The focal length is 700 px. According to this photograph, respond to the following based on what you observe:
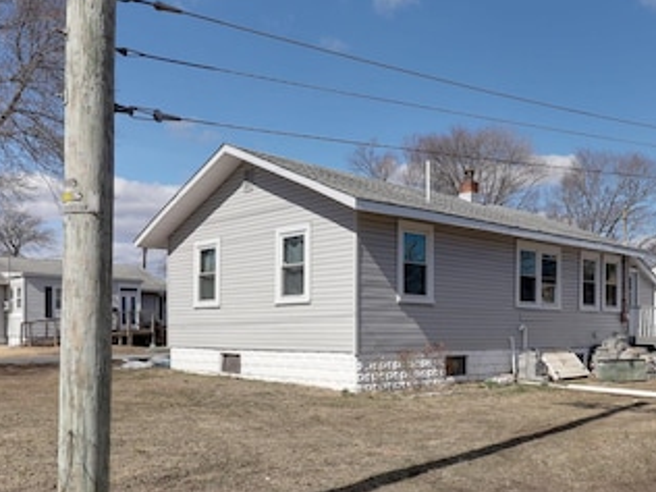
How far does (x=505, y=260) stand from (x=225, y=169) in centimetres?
700

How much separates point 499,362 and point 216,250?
731cm

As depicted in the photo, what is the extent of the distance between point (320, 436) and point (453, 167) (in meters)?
37.4

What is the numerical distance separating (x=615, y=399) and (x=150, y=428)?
26.9 ft

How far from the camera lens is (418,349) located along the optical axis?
14.4m

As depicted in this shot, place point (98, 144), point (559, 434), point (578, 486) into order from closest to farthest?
point (98, 144) < point (578, 486) < point (559, 434)

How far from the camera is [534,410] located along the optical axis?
36.3 ft

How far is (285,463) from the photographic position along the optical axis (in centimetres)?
705

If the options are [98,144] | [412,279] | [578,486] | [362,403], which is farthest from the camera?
[412,279]

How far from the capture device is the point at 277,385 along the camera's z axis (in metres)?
14.7

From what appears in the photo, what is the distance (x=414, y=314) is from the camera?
1439cm

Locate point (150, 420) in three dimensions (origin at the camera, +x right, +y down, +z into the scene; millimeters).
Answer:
(-2495, 2482, 10052)

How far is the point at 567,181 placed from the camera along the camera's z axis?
161 ft

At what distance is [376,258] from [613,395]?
5334 millimetres

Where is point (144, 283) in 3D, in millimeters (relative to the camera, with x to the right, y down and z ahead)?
(-9503, 1989, 37330)

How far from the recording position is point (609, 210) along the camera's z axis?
1912 inches

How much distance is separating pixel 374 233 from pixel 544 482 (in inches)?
314

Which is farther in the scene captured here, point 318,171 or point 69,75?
point 318,171

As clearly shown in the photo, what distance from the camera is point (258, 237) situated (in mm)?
15956

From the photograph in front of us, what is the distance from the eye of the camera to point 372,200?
1327 centimetres

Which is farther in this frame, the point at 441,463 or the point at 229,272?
the point at 229,272

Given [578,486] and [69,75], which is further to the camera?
[578,486]

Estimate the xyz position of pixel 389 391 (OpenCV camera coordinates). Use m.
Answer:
(1.24, 2.90, 13.72)
